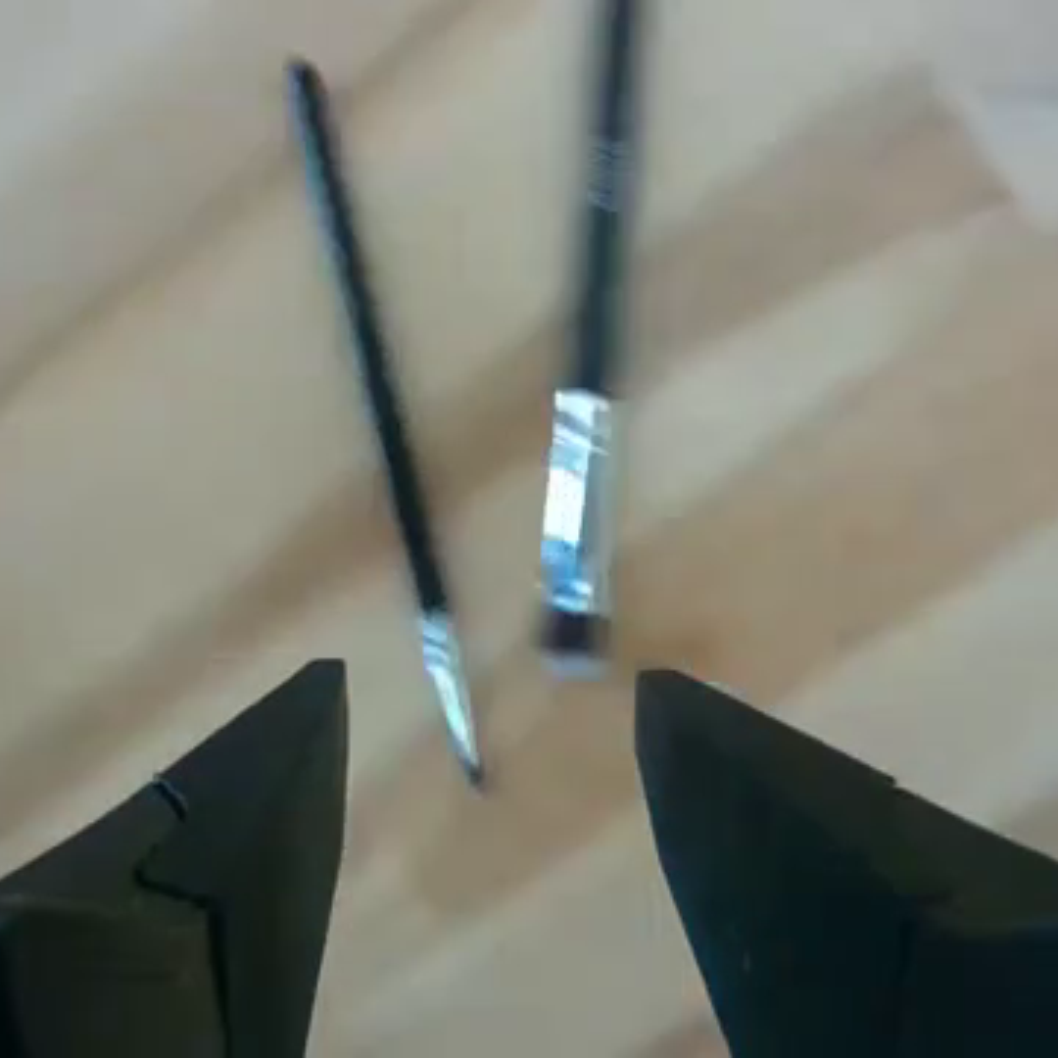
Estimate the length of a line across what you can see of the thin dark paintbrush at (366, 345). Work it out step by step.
True size ≈ 14.2 cm
Edge pixels: (297, 61), (474, 784)
Size in pixels = sqrt((474 - 297)^2 + (784 - 61)^2) = 744 px
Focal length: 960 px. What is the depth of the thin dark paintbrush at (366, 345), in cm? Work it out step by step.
Distance from the camera = focal length * true size / size in pixels = 960 * 14.2 / 744 = 18.3 cm
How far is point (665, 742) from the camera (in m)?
0.10
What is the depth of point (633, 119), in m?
0.17
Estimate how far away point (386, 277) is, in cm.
17.9
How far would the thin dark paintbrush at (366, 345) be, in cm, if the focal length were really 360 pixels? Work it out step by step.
Distance from the camera = focal length * true size / size in pixels = 360 * 14.2 / 744 = 6.9 cm
